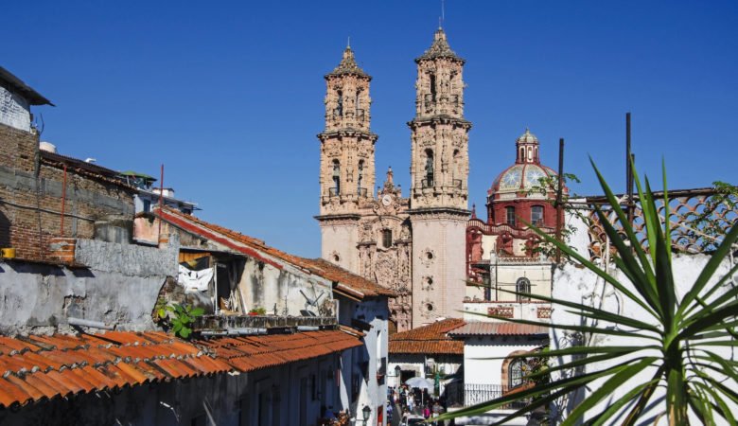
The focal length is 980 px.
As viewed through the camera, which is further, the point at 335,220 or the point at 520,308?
the point at 335,220

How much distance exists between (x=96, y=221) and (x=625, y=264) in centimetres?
921

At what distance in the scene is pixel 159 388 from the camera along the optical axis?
12312 mm

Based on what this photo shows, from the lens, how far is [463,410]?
7.76 meters

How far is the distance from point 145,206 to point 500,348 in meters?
20.5

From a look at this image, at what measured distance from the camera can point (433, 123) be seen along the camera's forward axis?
67.0 metres

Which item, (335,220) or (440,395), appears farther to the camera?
(335,220)

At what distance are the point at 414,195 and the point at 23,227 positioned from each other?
181ft

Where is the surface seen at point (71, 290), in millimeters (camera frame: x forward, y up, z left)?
(10930, -863, 3330)

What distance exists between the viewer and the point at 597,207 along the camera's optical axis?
8195mm

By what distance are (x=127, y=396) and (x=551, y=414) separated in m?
5.96

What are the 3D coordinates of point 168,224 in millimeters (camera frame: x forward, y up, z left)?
(21531, -261, 4412)

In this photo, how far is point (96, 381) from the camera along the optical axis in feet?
30.8

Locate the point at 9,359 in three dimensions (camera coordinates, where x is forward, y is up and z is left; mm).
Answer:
(8703, -1303, 3200)

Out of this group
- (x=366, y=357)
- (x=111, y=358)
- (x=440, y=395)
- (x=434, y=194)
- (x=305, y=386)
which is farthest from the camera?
(x=434, y=194)

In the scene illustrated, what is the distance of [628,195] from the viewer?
1322 centimetres

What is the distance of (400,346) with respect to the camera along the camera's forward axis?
185 ft

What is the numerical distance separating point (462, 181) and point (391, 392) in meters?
21.1

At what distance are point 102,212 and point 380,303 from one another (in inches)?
820

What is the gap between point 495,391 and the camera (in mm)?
33719

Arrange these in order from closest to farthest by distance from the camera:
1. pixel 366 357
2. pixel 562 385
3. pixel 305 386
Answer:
pixel 562 385
pixel 305 386
pixel 366 357

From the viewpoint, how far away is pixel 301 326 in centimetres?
2027
